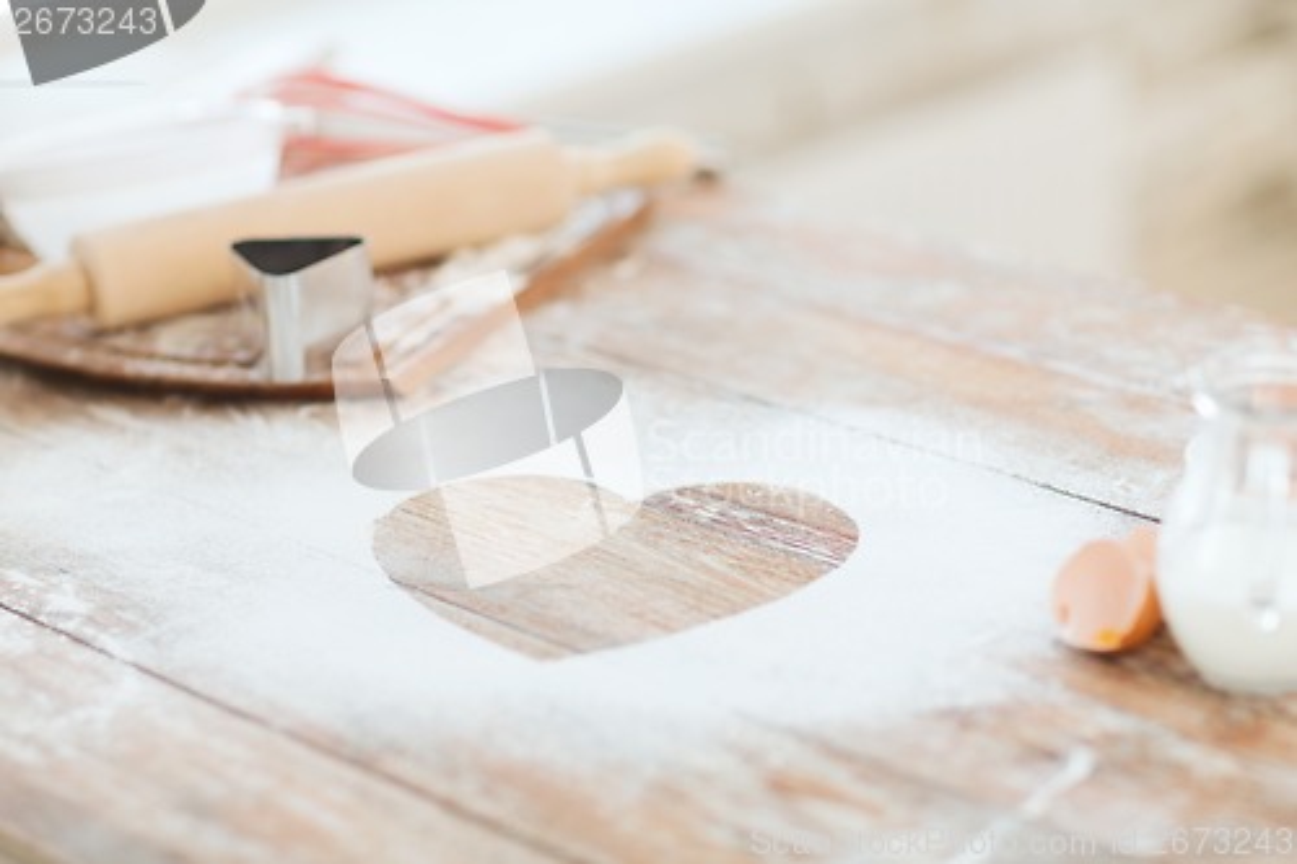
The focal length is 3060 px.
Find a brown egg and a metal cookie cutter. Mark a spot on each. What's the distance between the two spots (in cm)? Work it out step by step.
Brown egg: at (1108, 595), depth ≈ 121.9 cm
Metal cookie cutter: at (304, 297), depth ≈ 146.6 cm
Difference in the image plane ≈ 37.2 cm
Depth difference = 146.6 − 121.9 = 24.7 cm
Distance = √(difference in the image plane² + depth difference²) = √(37.2² + 24.7²) = 44.7 cm
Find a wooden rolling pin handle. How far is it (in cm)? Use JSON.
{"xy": [634, 162], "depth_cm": 165.6}
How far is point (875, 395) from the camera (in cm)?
143.8
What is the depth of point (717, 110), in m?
2.208
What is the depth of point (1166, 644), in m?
1.220
